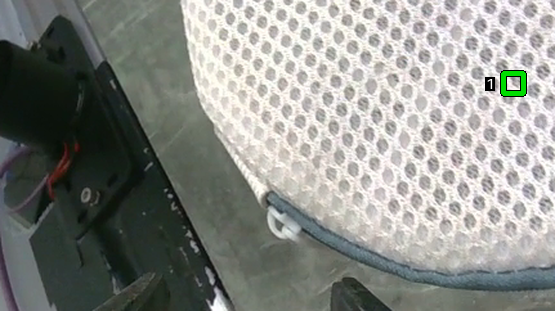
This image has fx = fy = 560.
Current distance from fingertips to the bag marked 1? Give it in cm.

8.1 cm away.

